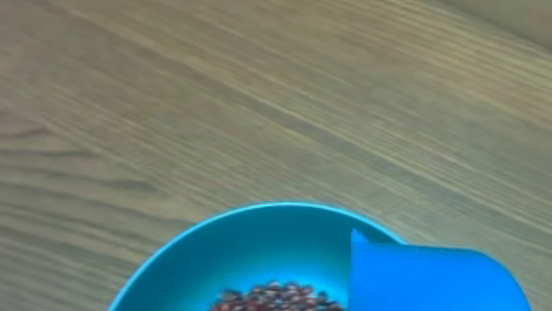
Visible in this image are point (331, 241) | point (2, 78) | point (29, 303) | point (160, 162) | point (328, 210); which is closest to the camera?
point (328, 210)

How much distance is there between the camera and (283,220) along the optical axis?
10.42 inches

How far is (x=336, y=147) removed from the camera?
1.270 feet

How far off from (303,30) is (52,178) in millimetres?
209

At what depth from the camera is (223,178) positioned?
1.237ft

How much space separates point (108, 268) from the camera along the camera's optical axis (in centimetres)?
35.0

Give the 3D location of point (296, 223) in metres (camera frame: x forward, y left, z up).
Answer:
(0.267, -0.011, -0.034)

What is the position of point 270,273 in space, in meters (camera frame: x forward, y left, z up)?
(0.295, 0.002, -0.065)

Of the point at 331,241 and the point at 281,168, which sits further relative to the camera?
the point at 281,168

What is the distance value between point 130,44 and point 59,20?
5.6cm

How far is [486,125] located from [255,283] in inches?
8.59

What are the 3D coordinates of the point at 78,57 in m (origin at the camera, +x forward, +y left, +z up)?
(0.421, 0.139, 0.070)

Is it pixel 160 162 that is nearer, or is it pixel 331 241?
pixel 331 241

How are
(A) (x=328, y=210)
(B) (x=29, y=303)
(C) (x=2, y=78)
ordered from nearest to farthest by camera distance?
(A) (x=328, y=210), (B) (x=29, y=303), (C) (x=2, y=78)

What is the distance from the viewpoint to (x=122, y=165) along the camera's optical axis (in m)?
0.38

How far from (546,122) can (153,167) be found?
11.51 inches

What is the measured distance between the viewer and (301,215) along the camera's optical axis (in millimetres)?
262

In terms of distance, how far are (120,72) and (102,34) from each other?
0.122 ft

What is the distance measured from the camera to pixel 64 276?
34.9cm

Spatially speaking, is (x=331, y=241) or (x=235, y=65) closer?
(x=331, y=241)

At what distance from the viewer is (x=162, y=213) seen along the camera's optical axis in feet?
1.20

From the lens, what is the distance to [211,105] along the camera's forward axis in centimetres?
40.3

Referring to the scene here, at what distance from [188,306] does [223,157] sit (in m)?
0.13
